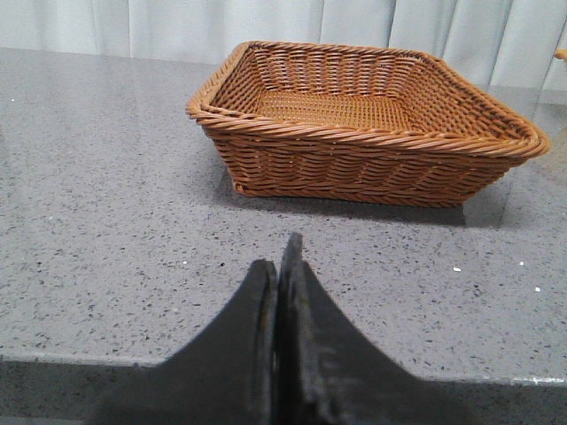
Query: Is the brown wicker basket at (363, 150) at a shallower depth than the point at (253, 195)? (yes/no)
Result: Yes.
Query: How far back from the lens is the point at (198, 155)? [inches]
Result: 15.2 in.
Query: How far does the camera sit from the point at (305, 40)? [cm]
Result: 72.8 cm.
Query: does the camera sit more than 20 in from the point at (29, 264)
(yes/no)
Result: No.
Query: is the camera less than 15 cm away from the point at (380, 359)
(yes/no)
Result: Yes.
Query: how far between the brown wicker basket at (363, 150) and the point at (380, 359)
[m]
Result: 0.212 m.
